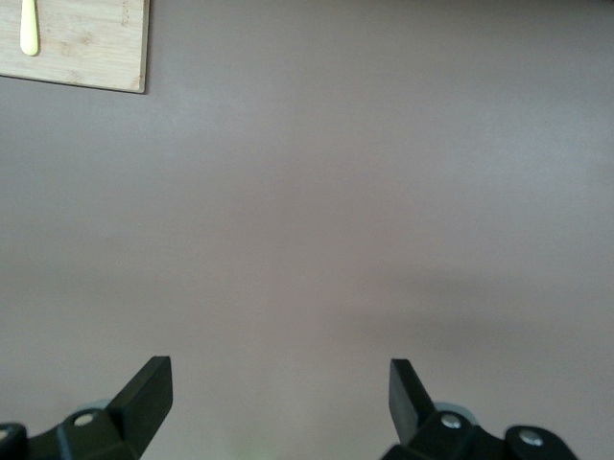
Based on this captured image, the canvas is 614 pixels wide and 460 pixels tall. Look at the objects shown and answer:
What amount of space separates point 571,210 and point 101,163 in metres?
0.749

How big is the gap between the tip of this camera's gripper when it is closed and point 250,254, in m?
0.448

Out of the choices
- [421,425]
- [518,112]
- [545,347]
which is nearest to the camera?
[421,425]

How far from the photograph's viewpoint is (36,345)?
2.083 feet

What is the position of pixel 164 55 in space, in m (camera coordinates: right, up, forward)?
(-0.217, 0.265, 0.553)

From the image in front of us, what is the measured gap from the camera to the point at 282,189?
0.585 meters

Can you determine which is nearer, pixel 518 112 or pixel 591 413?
pixel 518 112

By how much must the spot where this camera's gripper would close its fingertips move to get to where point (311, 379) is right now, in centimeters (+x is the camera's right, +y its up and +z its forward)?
(1.4, -19.7, 47.7)

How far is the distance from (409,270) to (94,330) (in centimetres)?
54.1

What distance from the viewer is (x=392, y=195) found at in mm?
585

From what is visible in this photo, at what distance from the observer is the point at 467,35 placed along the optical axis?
1.782 ft

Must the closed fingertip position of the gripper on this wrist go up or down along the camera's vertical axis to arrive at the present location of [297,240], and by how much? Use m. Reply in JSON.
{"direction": "up", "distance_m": 0.046}

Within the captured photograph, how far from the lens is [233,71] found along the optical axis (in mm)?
556

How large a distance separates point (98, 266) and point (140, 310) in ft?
0.325

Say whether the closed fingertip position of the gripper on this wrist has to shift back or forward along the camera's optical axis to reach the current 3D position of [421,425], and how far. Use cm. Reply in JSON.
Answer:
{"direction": "back", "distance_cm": 5.0}

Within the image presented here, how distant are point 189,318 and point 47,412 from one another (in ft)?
1.052

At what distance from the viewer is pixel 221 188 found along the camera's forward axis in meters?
0.586

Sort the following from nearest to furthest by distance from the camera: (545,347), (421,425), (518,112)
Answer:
(421,425)
(518,112)
(545,347)

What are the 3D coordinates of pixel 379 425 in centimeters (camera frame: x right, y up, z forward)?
(12.4, -34.5, 65.4)

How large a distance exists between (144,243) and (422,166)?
462mm

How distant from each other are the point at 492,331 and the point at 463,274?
0.114 meters

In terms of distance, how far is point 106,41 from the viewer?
53.8 cm

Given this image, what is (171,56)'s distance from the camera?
55.3 cm

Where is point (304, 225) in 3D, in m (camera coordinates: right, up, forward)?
(-0.008, 0.009, 0.595)

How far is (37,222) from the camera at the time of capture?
23.57 inches

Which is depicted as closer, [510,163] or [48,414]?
[510,163]

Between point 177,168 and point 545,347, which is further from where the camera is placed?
point 545,347
